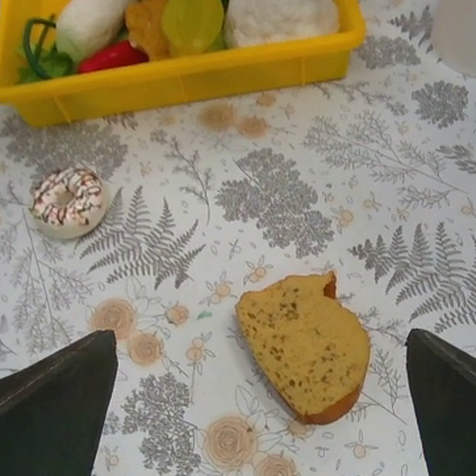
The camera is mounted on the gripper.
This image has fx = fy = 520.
How far in the gripper's pointing direction does the bread slice lie beyond the fingertips (cm)? 13.5 centimeters
Would the tool's pointing direction hit within 5 centimeters of the cauliflower near 280,1? Yes or no? No
Where is the doughnut left-right relative to the gripper fingers, and how far (cm)? Left by 17.6 centimeters
With 18 centimeters more along my pointing direction, would I still be short of the cauliflower near 280,1? Yes or no? Yes
left or right for the bread slice Right
